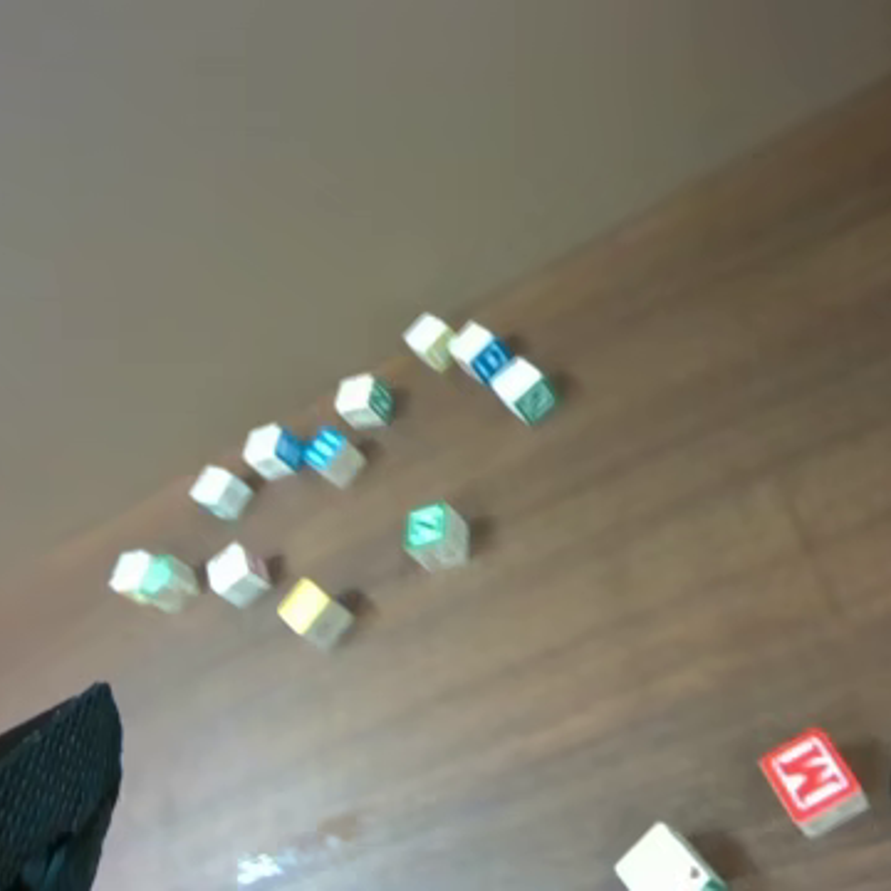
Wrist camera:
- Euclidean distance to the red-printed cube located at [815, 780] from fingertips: 0.297m
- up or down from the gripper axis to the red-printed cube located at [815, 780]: down
